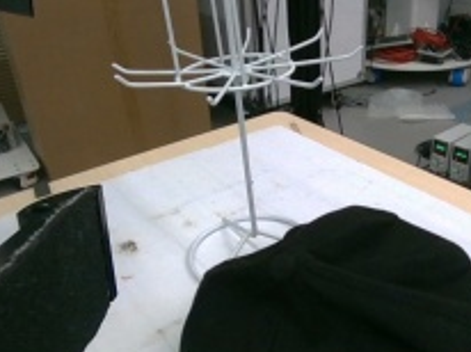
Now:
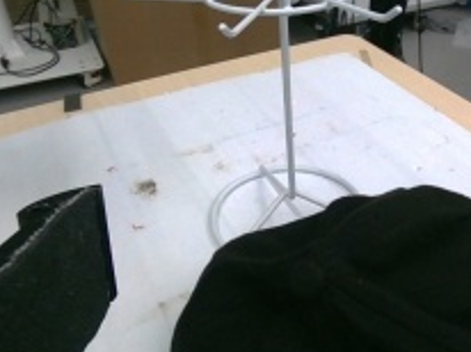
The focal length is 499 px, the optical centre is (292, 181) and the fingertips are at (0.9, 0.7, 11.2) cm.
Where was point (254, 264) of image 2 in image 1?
[241, 267]
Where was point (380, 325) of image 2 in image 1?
[338, 290]
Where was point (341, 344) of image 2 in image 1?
[313, 310]
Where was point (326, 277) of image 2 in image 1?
[296, 263]
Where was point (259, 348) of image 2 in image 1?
[252, 328]
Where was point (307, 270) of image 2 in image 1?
[282, 260]
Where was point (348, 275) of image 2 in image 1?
[312, 260]
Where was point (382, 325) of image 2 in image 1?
[340, 289]
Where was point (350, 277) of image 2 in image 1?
[314, 261]
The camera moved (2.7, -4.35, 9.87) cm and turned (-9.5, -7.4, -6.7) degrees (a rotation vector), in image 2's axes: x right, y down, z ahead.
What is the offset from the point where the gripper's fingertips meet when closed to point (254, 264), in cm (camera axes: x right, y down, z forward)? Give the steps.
Same point in image 1: (241, 267)
Lens distortion: small
With the camera's turn undone = (241, 267) rotated by (9.5, 7.4, 6.7) degrees = (301, 181)
Disparity in y = 181 - 264 = -83 px
Pixels from centre = 181 - 181 = 0 px
Depth = (focal length * move down - pixels from centre * move ahead) / disparity = (499 * (-4.35) - 0 * 9.87) / (-83) = (-2170.65 - 0) / (-83) = -2170.65 / (-83) = 26.2 cm
Right of the camera = (x - centre x) * depth / focal length = (254 - 292) * 26.2 / 499 = -2.0 cm
Down from the camera = (y - centre y) * depth / focal length = (264 - 181) * 26.2 / 499 = 4.4 cm
Offset = (right, down, depth) - fingertips = (-2.0, 4.4, 26.2) - (0.9, 0.7, 11.2) = (-2.9, 3.7, 15.0) cm
If I closed now, would that point be between the fingertips? no
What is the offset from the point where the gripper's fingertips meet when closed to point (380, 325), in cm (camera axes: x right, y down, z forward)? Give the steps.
Same point in image 1: (338, 290)
Lens distortion: small
With the camera's turn undone = (338, 290) rotated by (9.5, 7.4, 6.7) degrees = (394, 215)
Disparity in y = 215 - 325 = -110 px
Pixels from centre = 215 - 181 = 34 px
Depth = (focal length * move down - pixels from centre * move ahead) / disparity = (499 * (-4.35) - 34 * 9.87) / (-110) = (-2170.65 - 335.58) / (-110) = -2506.23 / (-110) = 22.8 cm
Right of the camera = (x - centre x) * depth / focal length = (380 - 292) * 22.8 / 499 = 4.0 cm
Down from the camera = (y - centre y) * depth / focal length = (325 - 181) * 22.8 / 499 = 6.6 cm
Offset = (right, down, depth) - fingertips = (4.0, 6.6, 22.8) - (0.9, 0.7, 11.2) = (3.1, 5.9, 11.6) cm
If I closed now, would that point be between the fingertips? no
